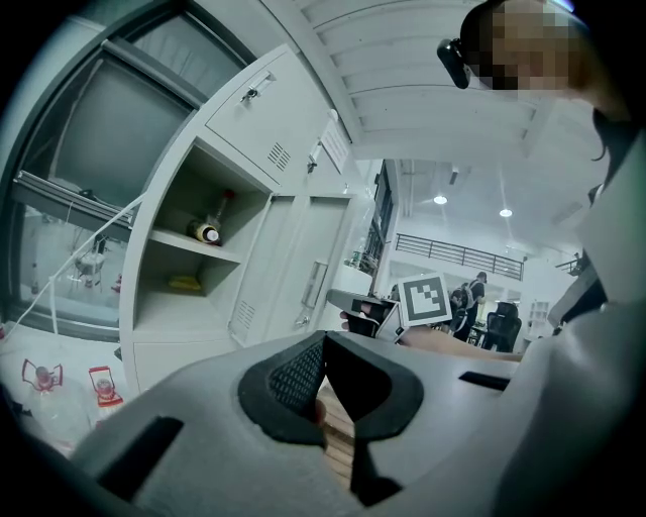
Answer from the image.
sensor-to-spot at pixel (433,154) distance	45.7 inches
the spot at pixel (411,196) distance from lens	202.5 inches
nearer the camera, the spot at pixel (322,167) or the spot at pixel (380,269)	the spot at pixel (322,167)
